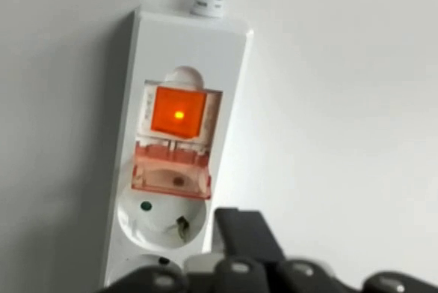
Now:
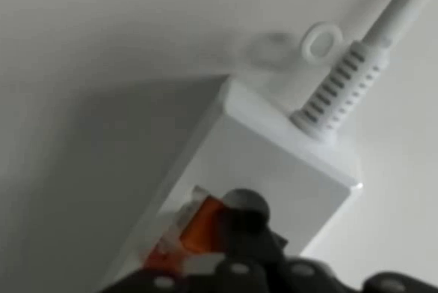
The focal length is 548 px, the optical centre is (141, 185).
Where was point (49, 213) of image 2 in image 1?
[82, 181]
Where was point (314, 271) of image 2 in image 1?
on the gripper
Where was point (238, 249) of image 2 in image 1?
on the gripper
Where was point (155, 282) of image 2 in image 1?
on the gripper
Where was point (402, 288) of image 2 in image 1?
on the gripper
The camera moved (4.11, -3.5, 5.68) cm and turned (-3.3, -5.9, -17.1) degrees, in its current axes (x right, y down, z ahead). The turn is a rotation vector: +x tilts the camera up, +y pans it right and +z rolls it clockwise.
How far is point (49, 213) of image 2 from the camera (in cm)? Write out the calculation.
Same point in image 1: (82, 181)
Lens distortion: small
Without the rotation = (82, 181) rotated by (3.3, 5.9, 17.1) degrees = (146, 141)
Shift in x = 146 - 49 = 97 px
Pixels from centre = 146 - 141 = 5 px
Depth = (focal length * move right - pixels from centre * move ahead) / shift = (548 * 4.11 - 5 * 5.68) / 97 = (2252.28 - 28.4) / 97 = 2223.88 / 97 = 22.9 cm
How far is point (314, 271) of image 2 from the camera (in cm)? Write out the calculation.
Same point in image 1: it moves with the camera, so can't triangulate
Estimated depth ≈ 12.7 cm
